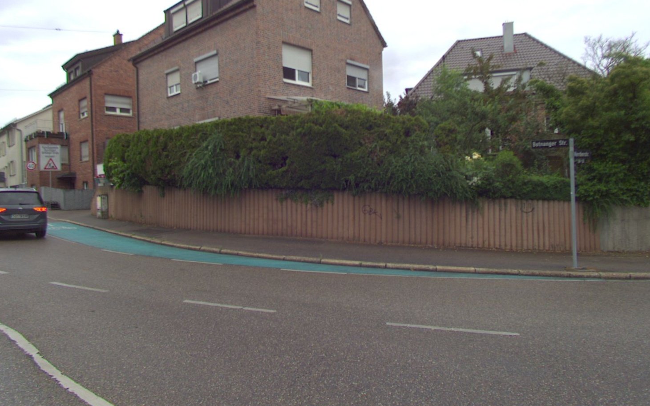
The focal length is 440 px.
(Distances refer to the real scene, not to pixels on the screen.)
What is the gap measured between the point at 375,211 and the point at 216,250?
5.12 m

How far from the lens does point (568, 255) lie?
13081 mm

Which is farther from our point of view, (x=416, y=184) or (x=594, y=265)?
(x=416, y=184)

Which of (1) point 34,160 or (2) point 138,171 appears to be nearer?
(2) point 138,171

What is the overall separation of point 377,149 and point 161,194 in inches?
360

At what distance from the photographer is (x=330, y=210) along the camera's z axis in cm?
1446

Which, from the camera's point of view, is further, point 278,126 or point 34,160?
point 34,160

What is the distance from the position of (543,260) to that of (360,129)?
6.16 m

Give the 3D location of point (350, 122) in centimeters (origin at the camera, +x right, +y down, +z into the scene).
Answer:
(77, -241, 1369)

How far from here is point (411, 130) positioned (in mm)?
13794

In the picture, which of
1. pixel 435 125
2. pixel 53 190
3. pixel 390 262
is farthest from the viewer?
pixel 53 190

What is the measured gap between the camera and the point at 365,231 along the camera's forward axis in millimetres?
14247

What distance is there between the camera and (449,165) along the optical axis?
13.5 metres

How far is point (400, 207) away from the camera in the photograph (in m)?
14.1

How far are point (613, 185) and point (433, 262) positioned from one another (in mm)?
7222

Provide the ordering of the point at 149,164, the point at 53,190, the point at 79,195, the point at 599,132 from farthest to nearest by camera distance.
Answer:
the point at 53,190
the point at 79,195
the point at 149,164
the point at 599,132

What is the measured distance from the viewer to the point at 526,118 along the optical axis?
21.7m

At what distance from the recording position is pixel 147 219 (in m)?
18.4

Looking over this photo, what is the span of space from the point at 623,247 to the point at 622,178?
6.97 ft

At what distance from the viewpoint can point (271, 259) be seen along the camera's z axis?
444 inches

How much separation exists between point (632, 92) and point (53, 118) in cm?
3771

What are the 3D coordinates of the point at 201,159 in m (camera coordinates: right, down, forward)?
(-4.27, -1.47, 15.18)

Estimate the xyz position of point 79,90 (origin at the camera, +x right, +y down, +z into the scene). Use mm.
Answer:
(-16891, -7577, 29752)
